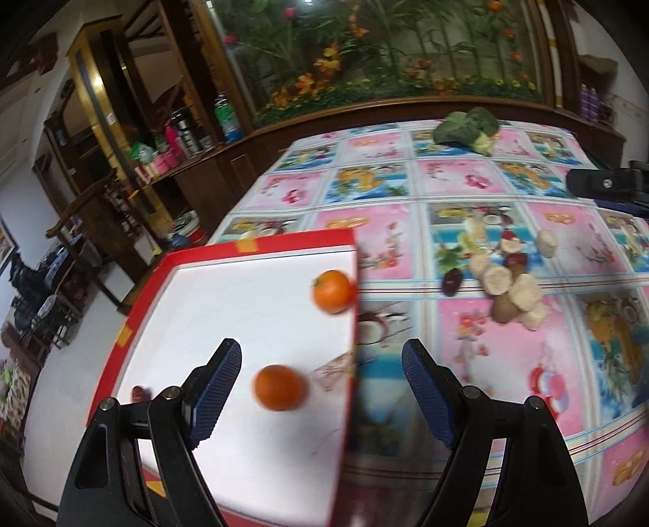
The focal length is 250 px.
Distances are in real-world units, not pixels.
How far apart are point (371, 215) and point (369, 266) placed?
89 mm

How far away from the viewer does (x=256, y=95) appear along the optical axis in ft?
3.80

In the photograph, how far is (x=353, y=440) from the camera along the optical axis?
5.37 inches

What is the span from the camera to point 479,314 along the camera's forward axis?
17.1 cm

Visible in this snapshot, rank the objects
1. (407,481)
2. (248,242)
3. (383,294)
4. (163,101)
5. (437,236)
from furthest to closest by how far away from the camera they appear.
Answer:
(163,101) > (248,242) > (437,236) > (383,294) > (407,481)

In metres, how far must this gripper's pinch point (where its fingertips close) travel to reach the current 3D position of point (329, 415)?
0.06

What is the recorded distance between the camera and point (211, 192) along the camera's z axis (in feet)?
4.70

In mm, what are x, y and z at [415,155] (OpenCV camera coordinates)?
(174, -222, 404)

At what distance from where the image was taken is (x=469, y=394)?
0.07 meters

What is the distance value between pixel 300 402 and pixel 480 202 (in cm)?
30.0

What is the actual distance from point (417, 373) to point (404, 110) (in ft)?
4.22

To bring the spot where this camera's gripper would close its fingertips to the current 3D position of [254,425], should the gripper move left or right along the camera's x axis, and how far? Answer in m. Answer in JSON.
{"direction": "left", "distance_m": 0.049}

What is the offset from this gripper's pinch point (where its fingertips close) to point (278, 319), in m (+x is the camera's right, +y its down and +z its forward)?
(-0.039, 0.005, 0.087)

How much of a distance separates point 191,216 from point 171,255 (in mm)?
1658

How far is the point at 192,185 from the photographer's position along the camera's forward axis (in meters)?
1.42

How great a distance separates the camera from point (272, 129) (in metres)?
1.20

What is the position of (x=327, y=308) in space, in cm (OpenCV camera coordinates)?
(0.4, 2.7, 19.6)

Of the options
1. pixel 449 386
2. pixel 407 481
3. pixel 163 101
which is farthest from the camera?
pixel 163 101

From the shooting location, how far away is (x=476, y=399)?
6.4 cm

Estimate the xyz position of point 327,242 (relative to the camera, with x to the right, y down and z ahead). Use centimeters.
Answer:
(0.6, -3.3, 25.7)

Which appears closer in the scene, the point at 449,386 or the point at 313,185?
the point at 449,386

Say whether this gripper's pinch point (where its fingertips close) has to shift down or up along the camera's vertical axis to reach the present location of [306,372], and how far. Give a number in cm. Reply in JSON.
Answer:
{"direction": "down", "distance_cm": 3.8}

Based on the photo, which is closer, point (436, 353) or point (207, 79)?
point (436, 353)

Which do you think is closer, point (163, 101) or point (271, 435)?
point (271, 435)

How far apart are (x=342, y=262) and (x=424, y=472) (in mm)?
199

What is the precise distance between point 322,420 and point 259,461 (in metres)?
0.06

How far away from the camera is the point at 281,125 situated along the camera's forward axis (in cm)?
117.7
